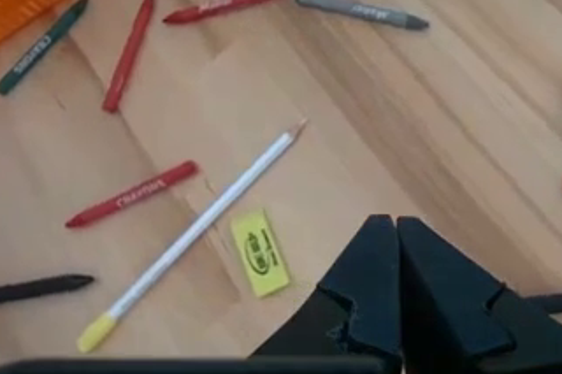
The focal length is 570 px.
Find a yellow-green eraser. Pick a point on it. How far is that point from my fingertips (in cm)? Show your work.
Where the fingertips would meet: at (398, 238), depth ≈ 10.9 cm
Yellow-green eraser: at (262, 258), depth ≈ 32.4 cm
Forward = object depth − fingertip depth = 32.4 − 10.9 = 21.5 cm
Right of the fingertips ≈ -5.6 cm
Down from the fingertips ≈ 4.8 cm
Straight-line distance = √(forward² + right² + down²) = √(21.5² + (-5.6)² + 4.8²) = 22.7 cm
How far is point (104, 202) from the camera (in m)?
0.35
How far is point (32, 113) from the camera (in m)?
0.38
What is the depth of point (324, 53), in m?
0.36
